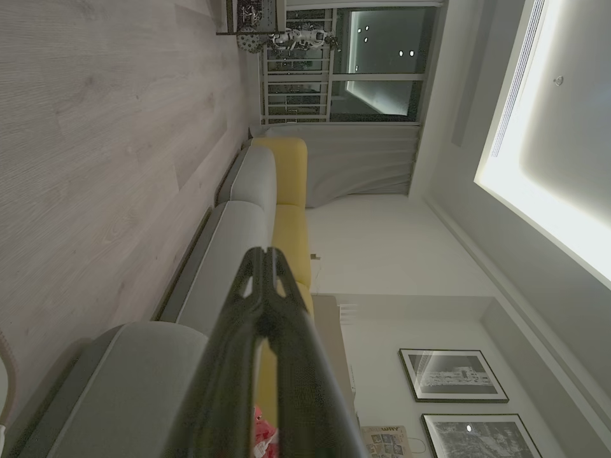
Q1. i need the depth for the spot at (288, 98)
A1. The depth is 387.6 cm.

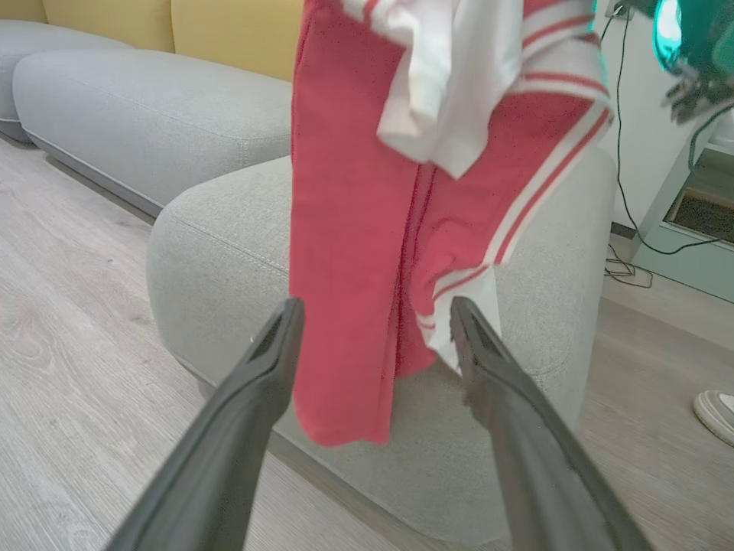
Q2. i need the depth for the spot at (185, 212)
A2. The depth is 48.8 cm.

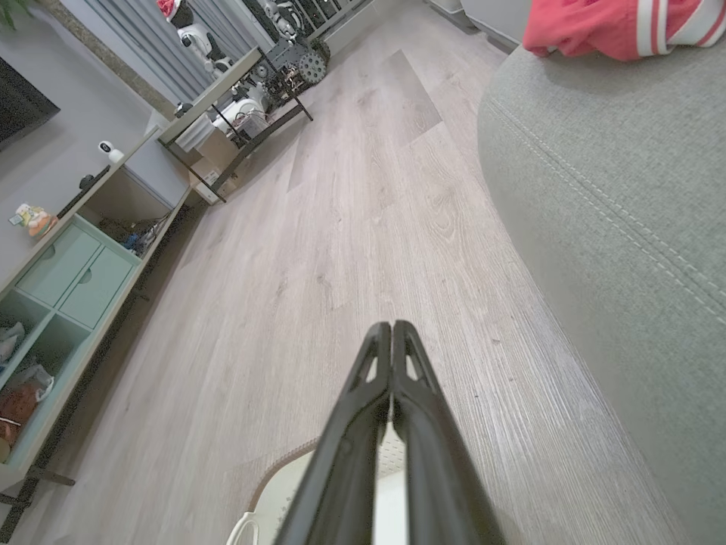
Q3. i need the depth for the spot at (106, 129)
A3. The depth is 258.6 cm.

